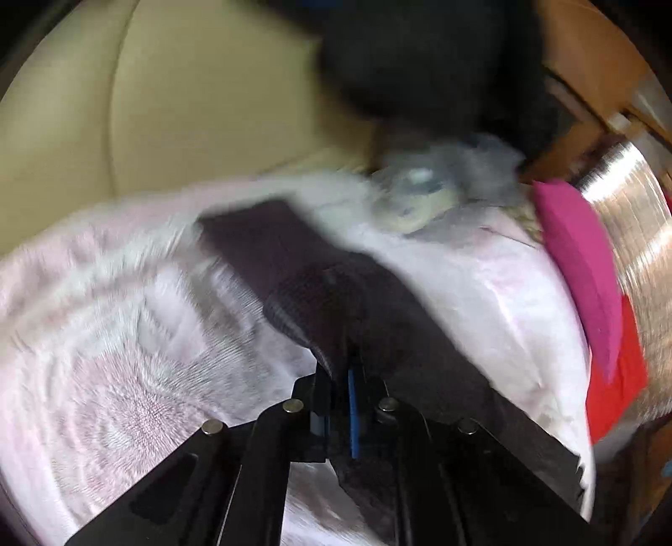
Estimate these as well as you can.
Depth comparison of the spot at pixel x=518, y=303 and the spot at pixel x=186, y=350: the farther is the spot at pixel x=518, y=303.
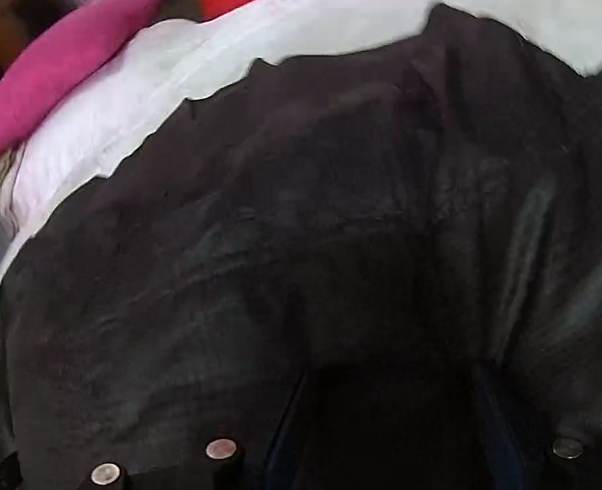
Depth comparison of the spot at pixel x=359, y=12 and the spot at pixel x=283, y=358: the farther is the spot at pixel x=359, y=12.
